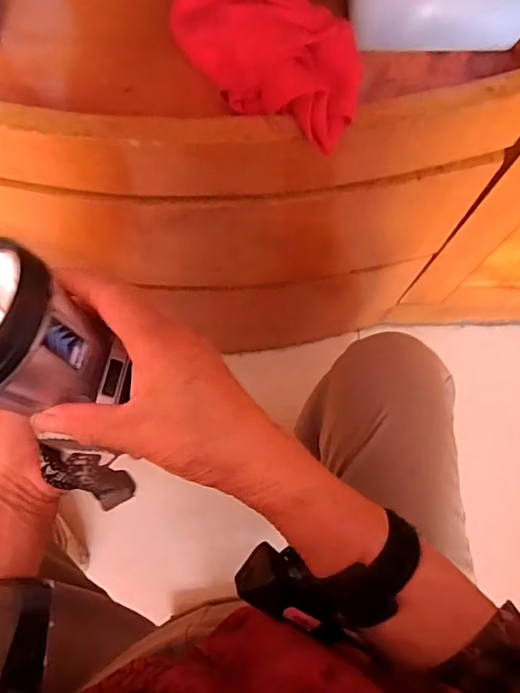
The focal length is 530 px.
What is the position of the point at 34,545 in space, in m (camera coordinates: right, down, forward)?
(-0.142, 0.126, 0.309)

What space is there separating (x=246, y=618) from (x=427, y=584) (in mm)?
113

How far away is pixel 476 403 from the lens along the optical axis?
1113 mm

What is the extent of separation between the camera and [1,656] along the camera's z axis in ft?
0.811

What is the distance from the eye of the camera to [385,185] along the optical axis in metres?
0.502

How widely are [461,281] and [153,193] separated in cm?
45.5

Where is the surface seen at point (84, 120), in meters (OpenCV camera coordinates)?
(-0.134, -0.167, 0.406)

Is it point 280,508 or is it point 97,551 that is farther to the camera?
point 97,551

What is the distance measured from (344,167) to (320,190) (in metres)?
0.034

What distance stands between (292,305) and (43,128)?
513 mm

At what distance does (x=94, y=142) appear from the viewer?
1.368ft

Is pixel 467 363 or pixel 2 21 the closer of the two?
pixel 2 21

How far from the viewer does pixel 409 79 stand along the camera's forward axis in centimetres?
45.3

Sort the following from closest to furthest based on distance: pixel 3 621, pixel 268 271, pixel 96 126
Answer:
1. pixel 3 621
2. pixel 96 126
3. pixel 268 271

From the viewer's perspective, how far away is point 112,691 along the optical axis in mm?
297

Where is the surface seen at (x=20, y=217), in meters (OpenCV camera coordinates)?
(-0.252, -0.132, 0.546)

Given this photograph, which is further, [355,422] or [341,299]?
[341,299]

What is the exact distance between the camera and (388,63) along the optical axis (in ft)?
1.498

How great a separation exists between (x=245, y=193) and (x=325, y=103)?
10.8 cm

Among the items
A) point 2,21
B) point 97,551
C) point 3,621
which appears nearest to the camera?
point 3,621

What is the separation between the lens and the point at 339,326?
84.7cm

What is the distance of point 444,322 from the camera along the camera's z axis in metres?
0.884

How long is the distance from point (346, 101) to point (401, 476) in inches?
10.94
